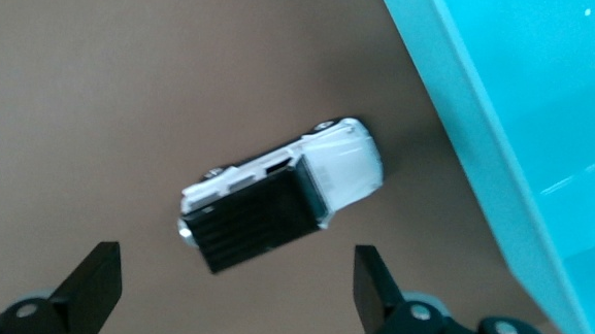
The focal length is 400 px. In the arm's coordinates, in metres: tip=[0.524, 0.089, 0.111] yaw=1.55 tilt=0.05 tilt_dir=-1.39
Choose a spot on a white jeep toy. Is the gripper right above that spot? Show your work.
White jeep toy: at (286, 200)
Where the gripper would land: (252, 198)
Error right in the picture ≈ 0.019 m
Error up in the picture ≈ -0.001 m
Picture right, in the arm's axes = (cos(yaw), sin(yaw)) = (cos(1.55), sin(1.55)) = (0.021, 1.000)
Picture up, in the arm's axes = (-sin(yaw), cos(yaw)) = (-1.000, 0.021)
Move = error right × picture right + error up × picture up = 0.019 × (0.021, 1.000) + (-0.001) × (-1.000, 0.021) = (0.001, 0.019) m
New position = tip + move = (0.524, 0.089) + (0.001, 0.019) = (0.525, 0.108) m
Length of the move = √(0.001² + 0.019²) = 0.019 m
Lined up (within 0.02 m)? 0.019 < 0.02, so yes
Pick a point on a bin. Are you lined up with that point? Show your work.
Bin: at (471, 34)
Where the gripper would land: (252, 198)
Error right in the picture ≈ 0.138 m
Error up in the picture ≈ 0.094 m
Picture right, in the arm's axes = (cos(yaw), sin(yaw)) = (cos(1.55), sin(1.55)) = (0.021, 1.000)
Picture up, in the arm's axes = (-sin(yaw), cos(yaw)) = (-1.000, 0.021)
Move = error right × picture right + error up × picture up = 0.138 × (0.021, 1.000) + 0.094 × (-1.000, 0.021) = (-0.091, 0.140) m
New position = tip + move = (0.524, 0.089) + (-0.091, 0.140) = (0.433, 0.229) m
Length of the move = √((-0.091)² + 0.140²) = 0.167 m
Lined up (within 0.02 m)? 0.167 ≥ 0.02, so no
